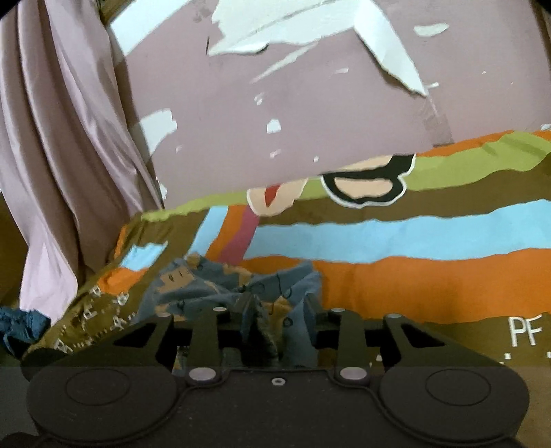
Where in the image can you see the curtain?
(52, 138)

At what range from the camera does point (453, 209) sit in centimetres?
23.6

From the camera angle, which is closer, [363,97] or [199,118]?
[363,97]

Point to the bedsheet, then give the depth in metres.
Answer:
[413, 241], 0.231 metres

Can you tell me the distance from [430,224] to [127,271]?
0.50 m

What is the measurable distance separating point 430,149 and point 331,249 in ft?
0.94

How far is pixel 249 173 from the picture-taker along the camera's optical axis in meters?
0.50

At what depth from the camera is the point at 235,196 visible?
0.47 meters

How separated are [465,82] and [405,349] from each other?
0.46 metres

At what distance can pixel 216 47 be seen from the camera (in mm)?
364

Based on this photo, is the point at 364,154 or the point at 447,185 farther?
the point at 364,154

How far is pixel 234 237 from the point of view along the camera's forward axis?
371 mm

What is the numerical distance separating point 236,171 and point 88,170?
16.10 inches

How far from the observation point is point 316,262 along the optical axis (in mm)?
263

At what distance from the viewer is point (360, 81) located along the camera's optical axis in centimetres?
34.7

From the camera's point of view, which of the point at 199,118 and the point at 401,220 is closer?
the point at 401,220

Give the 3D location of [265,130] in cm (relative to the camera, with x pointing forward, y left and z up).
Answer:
(44.2, 2.4, 19.7)

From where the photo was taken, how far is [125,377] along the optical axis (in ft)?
0.15

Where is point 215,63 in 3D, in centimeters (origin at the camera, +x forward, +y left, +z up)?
(38.4, 11.6, 31.9)
